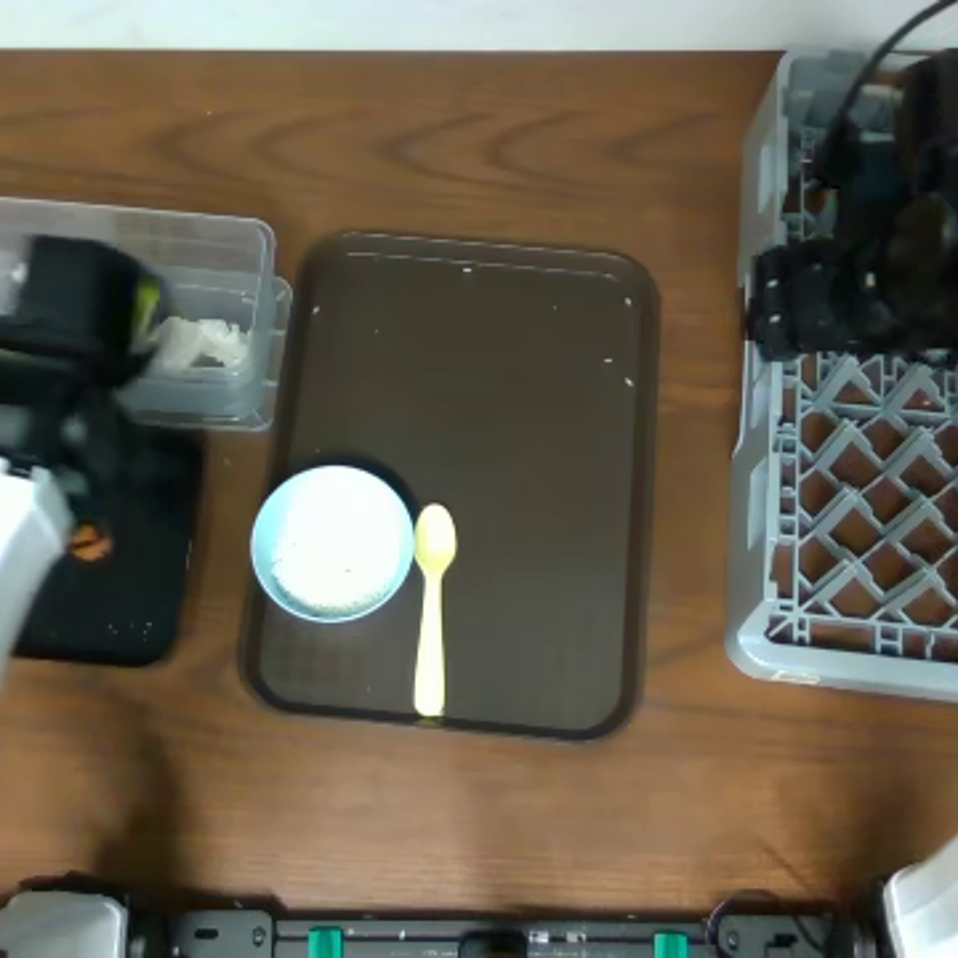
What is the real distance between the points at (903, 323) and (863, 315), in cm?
2.6
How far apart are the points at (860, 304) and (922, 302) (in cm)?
5.2
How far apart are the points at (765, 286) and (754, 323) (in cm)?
6.8
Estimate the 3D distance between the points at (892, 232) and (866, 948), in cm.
40.5
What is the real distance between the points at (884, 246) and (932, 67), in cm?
9.4
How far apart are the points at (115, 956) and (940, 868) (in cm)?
44.5
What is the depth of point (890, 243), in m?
0.66
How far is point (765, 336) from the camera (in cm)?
72.7
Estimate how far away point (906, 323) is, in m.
0.66
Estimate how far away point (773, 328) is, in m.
0.73
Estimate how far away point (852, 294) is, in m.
0.69
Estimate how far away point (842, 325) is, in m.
0.71
